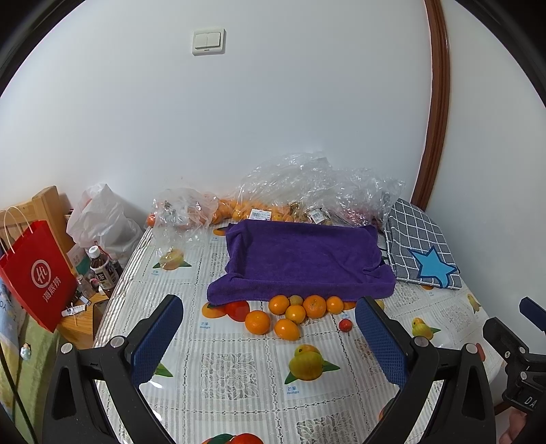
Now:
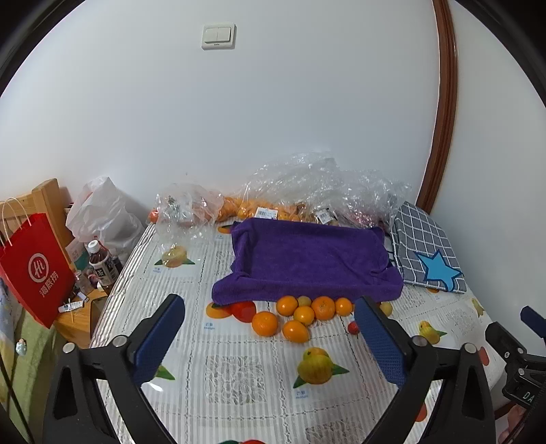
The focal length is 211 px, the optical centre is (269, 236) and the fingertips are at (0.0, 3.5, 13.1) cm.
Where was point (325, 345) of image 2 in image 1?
[316, 342]
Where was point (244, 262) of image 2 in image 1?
[237, 263]
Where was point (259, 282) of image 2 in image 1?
[252, 282]
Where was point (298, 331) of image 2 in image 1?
[289, 329]
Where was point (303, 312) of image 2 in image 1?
[295, 311]
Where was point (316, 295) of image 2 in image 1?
[307, 294]
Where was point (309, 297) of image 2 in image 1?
[301, 296]
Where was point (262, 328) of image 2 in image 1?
[254, 326]
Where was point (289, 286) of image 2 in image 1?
[281, 286]
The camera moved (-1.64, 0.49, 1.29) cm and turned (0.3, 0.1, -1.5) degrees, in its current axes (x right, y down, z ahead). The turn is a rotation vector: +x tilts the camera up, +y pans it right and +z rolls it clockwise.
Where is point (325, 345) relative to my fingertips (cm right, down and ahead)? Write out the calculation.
Match in image 1: (316, 342)
Lens distortion: too large to triangulate
Depth by eye ≈ 28.9 cm
Right of the camera ≈ 8.6 cm
Down from the camera ≈ 16.9 cm
Offset = (right, down, depth) - fingertips = (8.6, 16.9, 28.9) - (0.0, 3.5, 13.1) = (8.6, 13.4, 15.8) cm
Would closing now pinch that exact spot? no
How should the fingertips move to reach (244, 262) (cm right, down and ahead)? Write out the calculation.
Match in image 1: (237, 263)
Lens distortion: small
Corrected for the turn = (237, 263) rotated by (-0.3, -0.1, 1.5) degrees = (236, 263)
Disparity in x = 236 - 244 = -8 px, too small to triangulate
Depth by eye ≈ 39.1 cm
Right of the camera ≈ -4.8 cm
Down from the camera ≈ 4.9 cm
Offset = (right, down, depth) - fingertips = (-4.8, 4.9, 39.1) - (0.0, 3.5, 13.1) = (-4.8, 1.4, 26.0) cm
Would closing now pinch that exact spot? no
